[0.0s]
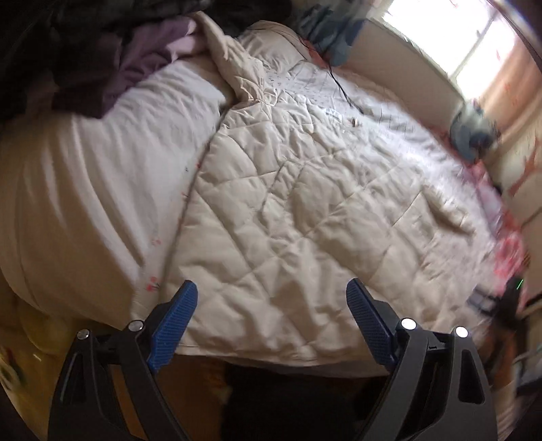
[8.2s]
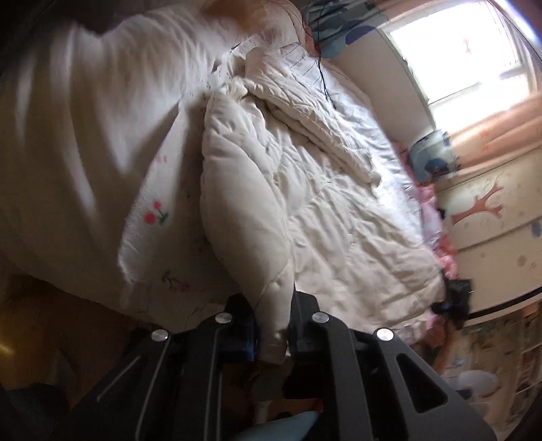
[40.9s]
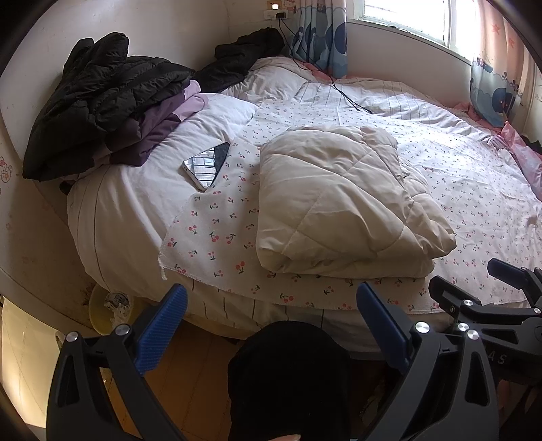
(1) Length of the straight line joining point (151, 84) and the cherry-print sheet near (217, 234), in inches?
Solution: 12.0 inches.
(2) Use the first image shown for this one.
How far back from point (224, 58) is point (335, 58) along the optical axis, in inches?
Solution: 20.0 inches.
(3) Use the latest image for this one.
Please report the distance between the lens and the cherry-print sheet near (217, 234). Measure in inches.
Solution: 12.8 inches.
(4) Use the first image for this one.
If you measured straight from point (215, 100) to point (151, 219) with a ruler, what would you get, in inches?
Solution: 9.5 inches.
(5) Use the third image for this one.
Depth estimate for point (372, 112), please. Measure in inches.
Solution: 30.1 inches.
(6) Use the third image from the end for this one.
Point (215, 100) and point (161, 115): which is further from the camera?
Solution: Point (215, 100).
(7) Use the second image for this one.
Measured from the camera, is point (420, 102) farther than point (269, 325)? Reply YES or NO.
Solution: YES.
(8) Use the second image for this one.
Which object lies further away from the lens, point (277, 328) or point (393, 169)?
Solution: Point (393, 169).
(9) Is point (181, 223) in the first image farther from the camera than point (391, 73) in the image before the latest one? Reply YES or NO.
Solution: NO.
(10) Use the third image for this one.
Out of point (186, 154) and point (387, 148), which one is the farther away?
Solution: Point (186, 154).
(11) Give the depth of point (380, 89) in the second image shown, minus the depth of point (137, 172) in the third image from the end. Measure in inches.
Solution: 31.1 inches.
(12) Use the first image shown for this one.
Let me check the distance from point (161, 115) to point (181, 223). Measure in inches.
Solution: 5.6 inches.
